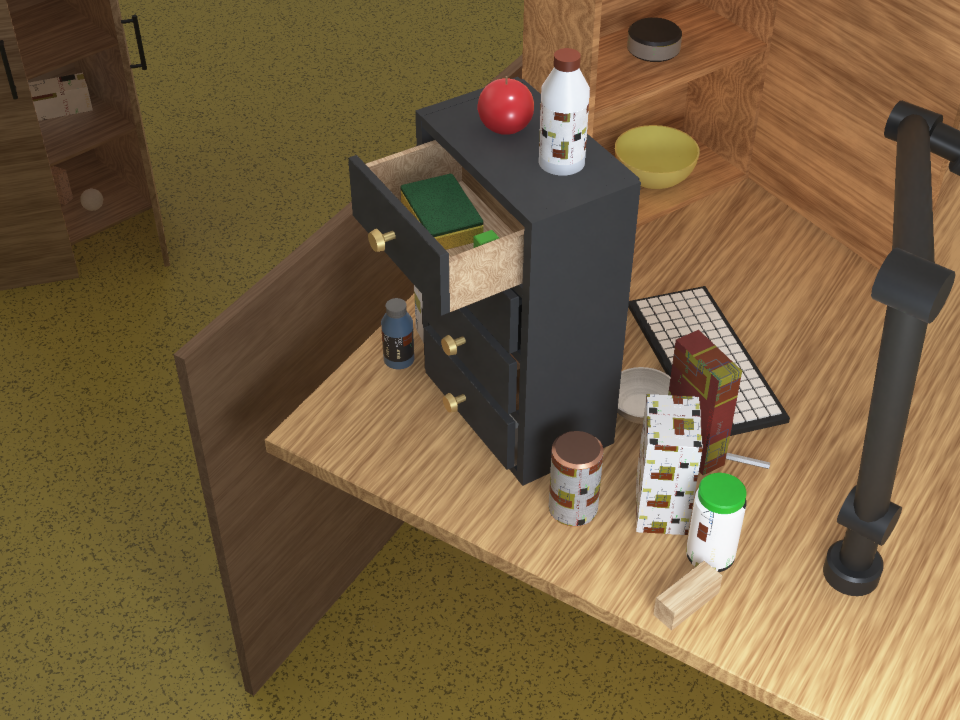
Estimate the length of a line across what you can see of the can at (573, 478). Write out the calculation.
Actual span ≈ 6.4 cm
Edge pixels: (550, 477), (600, 480)
Span in pixels = √((600 - 550)² + (480 - 477)²) = 50 px
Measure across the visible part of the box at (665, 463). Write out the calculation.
Actual span ≈ 7.6 cm
Edge pixels: (638, 460), (698, 468)
Span in pixels = √((698 - 638)² + (468 - 460)²) = 61 px
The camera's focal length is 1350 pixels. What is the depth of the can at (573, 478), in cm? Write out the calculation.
Depth = focal length × actual span / span in pixels = 1350 × 6.4 / 50 = 172.8 cm
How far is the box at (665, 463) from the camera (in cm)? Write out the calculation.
Depth = focal length × actual span / span in pixels = 1350 × 7.6 / 61 = 168.2 cm
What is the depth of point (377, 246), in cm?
159.7
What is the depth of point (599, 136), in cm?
232.3
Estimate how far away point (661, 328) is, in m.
2.047
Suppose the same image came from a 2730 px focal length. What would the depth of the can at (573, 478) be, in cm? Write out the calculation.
Depth = focal length × actual span / span in pixels = 2730 × 6.4 / 50 = 349.4 cm
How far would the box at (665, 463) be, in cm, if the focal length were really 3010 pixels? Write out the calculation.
Depth = focal length × actual span / span in pixels = 3010 × 7.6 / 61 = 375.0 cm
